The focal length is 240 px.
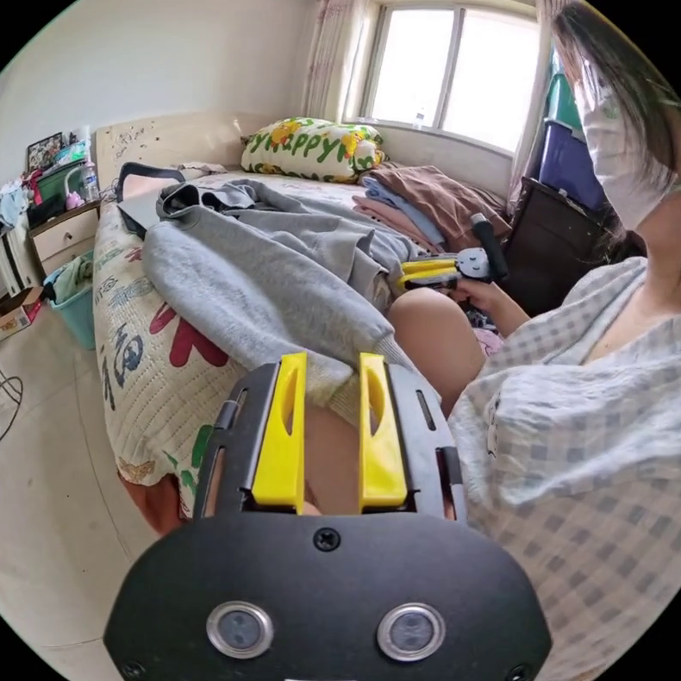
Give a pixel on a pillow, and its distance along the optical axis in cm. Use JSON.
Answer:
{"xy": [309, 147], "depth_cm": 139.0}

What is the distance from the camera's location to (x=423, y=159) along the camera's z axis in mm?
1509

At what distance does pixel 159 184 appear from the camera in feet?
3.721

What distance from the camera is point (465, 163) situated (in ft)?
4.408

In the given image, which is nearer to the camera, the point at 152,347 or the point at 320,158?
the point at 152,347

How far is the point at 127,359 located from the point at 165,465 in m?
0.137

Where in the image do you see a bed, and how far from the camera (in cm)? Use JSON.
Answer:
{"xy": [149, 376], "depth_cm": 20.4}

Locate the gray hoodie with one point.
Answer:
(278, 272)

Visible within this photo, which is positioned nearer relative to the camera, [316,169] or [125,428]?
[125,428]

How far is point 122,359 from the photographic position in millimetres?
210

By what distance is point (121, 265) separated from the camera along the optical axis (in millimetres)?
364

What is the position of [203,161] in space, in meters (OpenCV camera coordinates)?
(-1.211, -1.628, 1.620)

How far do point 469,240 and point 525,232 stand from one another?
1.952 feet

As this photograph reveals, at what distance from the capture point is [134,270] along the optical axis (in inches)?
13.65

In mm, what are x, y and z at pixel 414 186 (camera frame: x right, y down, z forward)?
(234, -485, 659)

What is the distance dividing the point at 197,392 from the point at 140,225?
0.681m

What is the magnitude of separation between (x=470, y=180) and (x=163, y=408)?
203.3 centimetres

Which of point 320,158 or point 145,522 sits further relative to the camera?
point 320,158

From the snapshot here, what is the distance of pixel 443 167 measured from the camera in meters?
1.455

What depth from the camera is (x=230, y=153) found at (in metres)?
1.753
